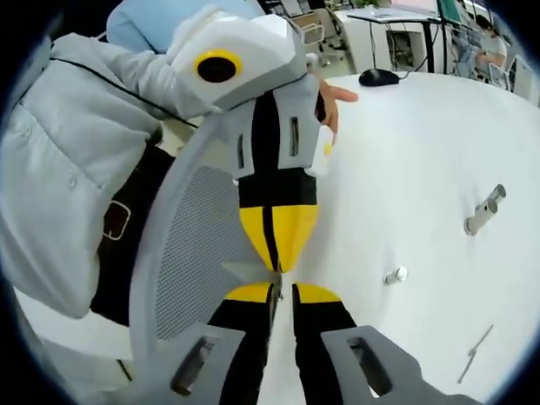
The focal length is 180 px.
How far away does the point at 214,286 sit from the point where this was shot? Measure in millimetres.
220 millimetres.
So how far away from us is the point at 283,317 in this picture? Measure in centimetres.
20.1 centimetres.
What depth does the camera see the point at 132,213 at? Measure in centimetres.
16.3 centimetres.
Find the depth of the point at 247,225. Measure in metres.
0.126 metres.
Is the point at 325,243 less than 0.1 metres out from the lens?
No.
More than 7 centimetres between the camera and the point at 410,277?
Yes.
